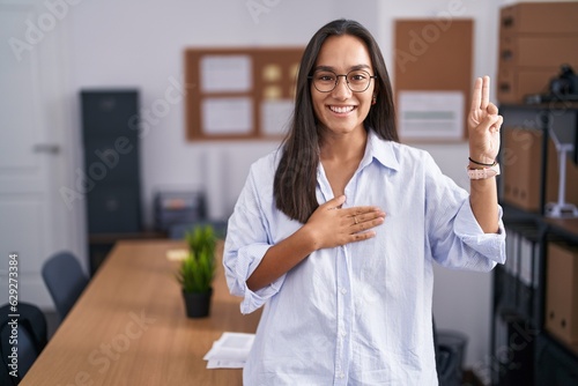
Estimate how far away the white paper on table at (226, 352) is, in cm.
210.7
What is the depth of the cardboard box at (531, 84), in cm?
315.8
